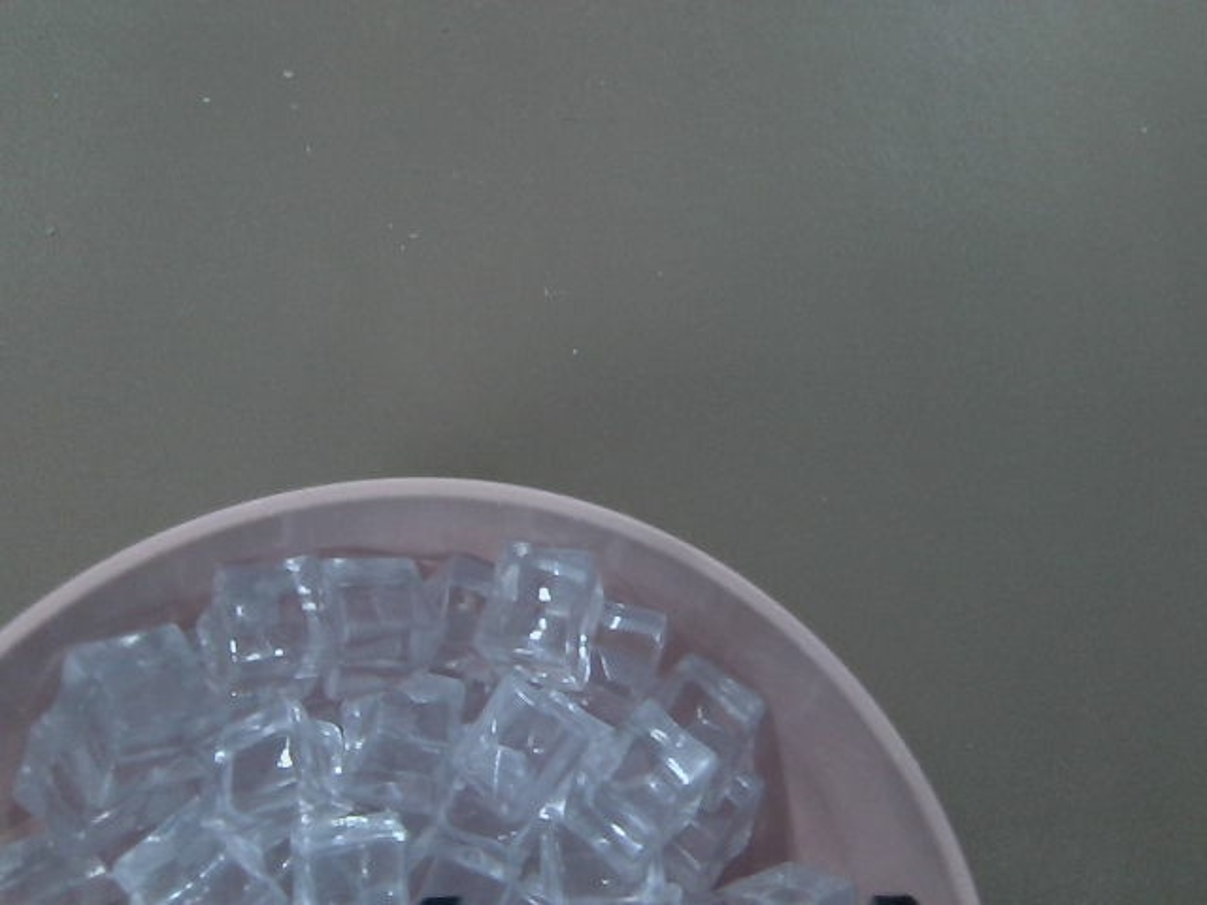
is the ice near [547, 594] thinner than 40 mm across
Yes.
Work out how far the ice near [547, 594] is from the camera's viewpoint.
7.2 in.
